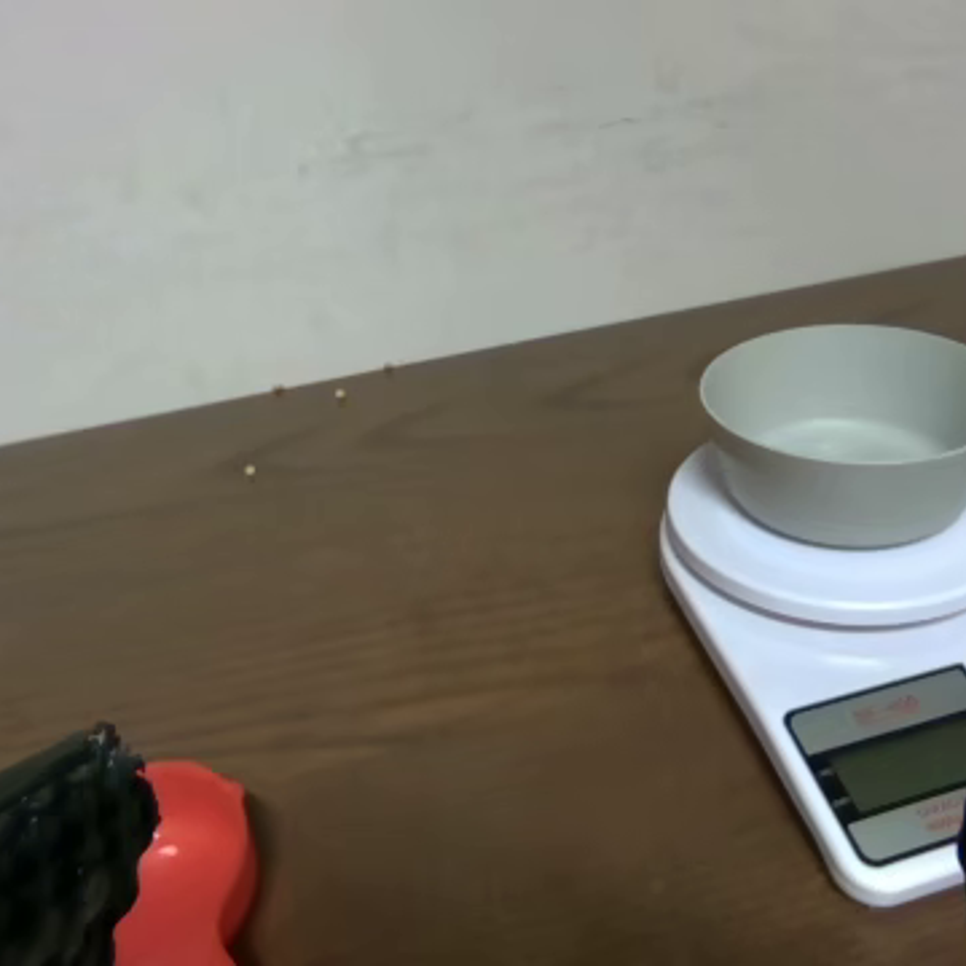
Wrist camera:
Along the gripper's pointing direction, the white scale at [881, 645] lies ahead of the fingertips by 18.0 cm.
Along the gripper's pointing direction, the red scoop lies ahead of the fingertips by 9.0 cm.
Along the gripper's pointing direction, the bowl at [862, 411] lies ahead of the fingertips by 29.7 cm.
The arm's lateral step to align the jaws with the red scoop is 10.7 cm to the left.
For the fingers to line up with the bowl at [862, 411], the hand should shift 13.5 cm to the right.
